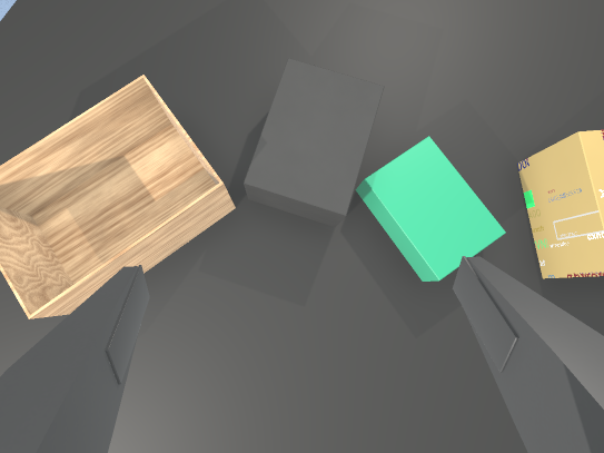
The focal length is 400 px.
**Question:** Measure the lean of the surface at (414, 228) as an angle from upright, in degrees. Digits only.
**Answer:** 90

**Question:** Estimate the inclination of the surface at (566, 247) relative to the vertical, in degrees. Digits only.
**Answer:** 0

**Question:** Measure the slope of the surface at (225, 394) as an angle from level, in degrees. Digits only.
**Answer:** 0

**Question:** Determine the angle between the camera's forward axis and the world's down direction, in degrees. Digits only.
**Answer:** 10

